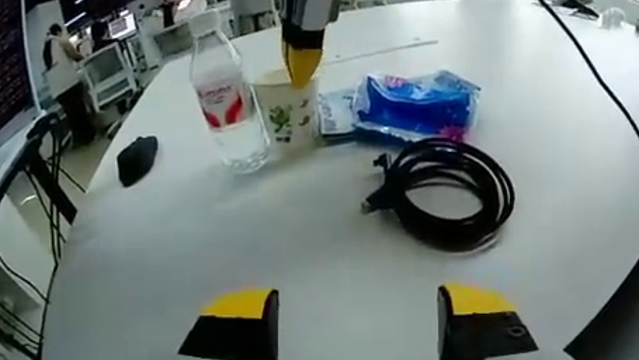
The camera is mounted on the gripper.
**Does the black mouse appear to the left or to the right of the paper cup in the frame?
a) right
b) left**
b)

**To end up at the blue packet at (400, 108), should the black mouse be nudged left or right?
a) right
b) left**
a)

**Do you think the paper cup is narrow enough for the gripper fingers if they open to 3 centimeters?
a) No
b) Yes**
a)

